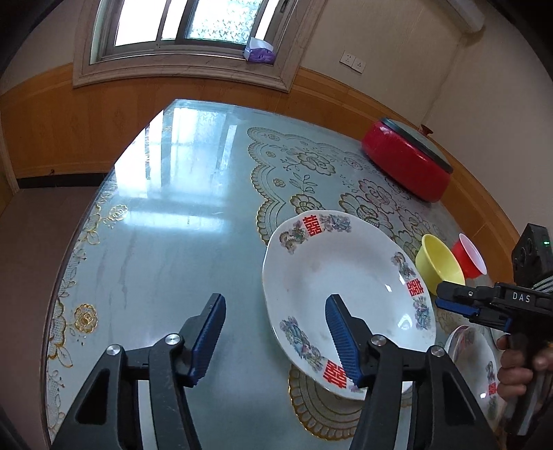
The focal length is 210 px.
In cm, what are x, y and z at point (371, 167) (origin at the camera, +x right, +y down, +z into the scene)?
(27.2, -20.9, 53.4)

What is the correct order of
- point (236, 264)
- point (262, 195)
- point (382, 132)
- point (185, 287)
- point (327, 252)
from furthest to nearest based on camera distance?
point (382, 132) > point (262, 195) > point (327, 252) > point (236, 264) > point (185, 287)

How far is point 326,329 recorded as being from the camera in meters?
0.177

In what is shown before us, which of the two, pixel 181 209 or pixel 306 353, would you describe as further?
pixel 181 209

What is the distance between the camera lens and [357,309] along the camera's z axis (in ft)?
0.659

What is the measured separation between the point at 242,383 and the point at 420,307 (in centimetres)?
20.3

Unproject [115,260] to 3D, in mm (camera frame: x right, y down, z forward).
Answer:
(-153, 18, 160)

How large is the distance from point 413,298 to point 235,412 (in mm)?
219

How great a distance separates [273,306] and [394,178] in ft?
1.799

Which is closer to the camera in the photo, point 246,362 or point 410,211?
point 246,362

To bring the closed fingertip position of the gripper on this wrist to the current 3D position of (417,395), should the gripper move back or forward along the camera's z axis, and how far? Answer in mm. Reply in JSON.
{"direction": "back", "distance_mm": 77}

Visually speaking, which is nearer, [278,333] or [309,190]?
[278,333]

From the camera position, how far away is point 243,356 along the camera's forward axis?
5.87 inches

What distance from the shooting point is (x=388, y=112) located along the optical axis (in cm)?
116.8

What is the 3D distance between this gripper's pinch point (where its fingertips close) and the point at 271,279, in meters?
0.031

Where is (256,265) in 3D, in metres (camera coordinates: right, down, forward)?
(-0.019, 0.024, 0.210)

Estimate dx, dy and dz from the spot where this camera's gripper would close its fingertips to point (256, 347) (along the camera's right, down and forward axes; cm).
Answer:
(-1.5, 5.1, 2.7)

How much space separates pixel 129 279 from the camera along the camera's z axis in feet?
0.507

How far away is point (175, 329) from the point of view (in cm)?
14.5

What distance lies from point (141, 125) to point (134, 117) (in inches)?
3.12

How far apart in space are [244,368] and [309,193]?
26.6 centimetres

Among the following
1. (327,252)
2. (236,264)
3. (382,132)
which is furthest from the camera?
(382,132)

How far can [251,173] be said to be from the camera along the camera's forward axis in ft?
1.037

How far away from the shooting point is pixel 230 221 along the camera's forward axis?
237 mm

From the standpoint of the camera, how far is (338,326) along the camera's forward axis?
0.096m

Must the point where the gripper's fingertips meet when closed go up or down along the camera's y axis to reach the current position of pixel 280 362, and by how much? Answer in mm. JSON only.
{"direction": "down", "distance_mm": 65}

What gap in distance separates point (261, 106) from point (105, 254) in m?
1.222
